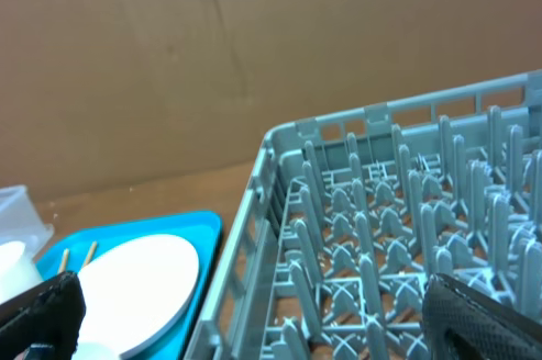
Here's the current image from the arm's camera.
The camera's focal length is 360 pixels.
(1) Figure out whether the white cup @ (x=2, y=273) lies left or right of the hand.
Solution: It's left for the white cup @ (x=2, y=273).
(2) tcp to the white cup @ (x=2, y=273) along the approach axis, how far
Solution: Still 247 mm.
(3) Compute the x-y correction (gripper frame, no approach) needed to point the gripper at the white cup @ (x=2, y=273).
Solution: Move 293 mm to the left and 221 mm down.
